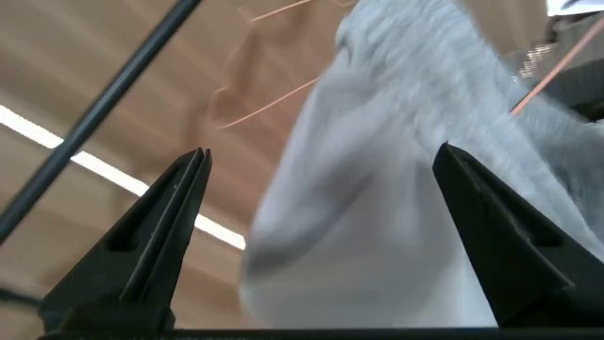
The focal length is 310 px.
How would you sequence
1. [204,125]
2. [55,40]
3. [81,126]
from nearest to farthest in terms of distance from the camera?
[81,126] → [55,40] → [204,125]

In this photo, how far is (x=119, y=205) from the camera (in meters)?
0.566

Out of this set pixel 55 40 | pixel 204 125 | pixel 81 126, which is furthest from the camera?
pixel 204 125

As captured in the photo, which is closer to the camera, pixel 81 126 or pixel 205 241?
pixel 81 126

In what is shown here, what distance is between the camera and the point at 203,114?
623 millimetres

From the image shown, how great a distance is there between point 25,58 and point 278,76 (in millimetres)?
438

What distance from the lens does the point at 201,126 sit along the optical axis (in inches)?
24.71

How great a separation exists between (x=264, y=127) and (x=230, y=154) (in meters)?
0.100

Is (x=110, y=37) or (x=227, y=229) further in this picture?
(x=227, y=229)

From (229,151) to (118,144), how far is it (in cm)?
21.0

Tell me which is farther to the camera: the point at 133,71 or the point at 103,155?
the point at 103,155

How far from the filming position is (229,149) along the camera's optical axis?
0.667 metres

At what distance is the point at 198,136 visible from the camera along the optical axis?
62.9cm

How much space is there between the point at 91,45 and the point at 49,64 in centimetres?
6.9

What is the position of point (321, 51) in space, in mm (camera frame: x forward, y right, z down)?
(738, 51, -281)

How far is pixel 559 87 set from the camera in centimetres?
85.2

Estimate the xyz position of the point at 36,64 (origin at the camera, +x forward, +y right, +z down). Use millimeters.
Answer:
(480, -414, -163)

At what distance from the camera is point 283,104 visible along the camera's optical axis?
714 mm

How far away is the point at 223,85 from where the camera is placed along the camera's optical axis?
63.3cm

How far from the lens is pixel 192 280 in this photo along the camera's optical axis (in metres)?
0.734

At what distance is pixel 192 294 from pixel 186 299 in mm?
19

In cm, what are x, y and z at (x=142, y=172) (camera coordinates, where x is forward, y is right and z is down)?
(57.2, -29.4, 0.7)

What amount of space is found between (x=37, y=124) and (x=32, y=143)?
3.1cm
